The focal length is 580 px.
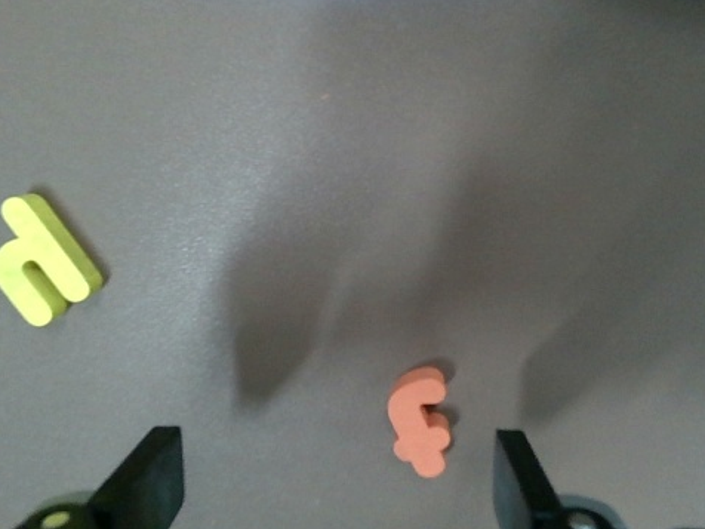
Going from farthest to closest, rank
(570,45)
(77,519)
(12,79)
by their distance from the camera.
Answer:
(12,79), (570,45), (77,519)

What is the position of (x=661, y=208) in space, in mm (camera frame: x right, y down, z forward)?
(81, -15, 146)

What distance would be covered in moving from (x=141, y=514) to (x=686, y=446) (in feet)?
0.48

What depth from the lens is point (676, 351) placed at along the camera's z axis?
15.6 cm

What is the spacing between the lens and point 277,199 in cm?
15.8

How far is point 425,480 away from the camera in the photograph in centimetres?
17.6

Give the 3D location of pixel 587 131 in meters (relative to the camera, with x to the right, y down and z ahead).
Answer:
(0.060, -0.034, 0.143)

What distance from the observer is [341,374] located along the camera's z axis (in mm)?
170

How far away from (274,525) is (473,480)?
0.214 ft

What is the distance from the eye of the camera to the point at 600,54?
13.7 centimetres

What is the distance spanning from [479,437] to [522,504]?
5.1 centimetres

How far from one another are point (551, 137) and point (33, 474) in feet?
0.63

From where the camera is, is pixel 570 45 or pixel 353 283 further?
pixel 353 283

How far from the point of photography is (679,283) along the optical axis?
15.0 cm

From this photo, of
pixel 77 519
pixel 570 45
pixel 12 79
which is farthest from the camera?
pixel 12 79

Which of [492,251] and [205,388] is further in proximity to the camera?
[205,388]

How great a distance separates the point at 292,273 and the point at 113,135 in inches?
2.45

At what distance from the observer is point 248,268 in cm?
16.5

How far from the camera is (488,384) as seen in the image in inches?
6.51

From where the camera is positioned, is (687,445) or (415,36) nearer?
(415,36)

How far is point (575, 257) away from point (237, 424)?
11.1cm

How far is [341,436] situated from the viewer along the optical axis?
0.18 meters

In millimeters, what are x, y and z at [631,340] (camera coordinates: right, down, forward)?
(78, 21, 156)
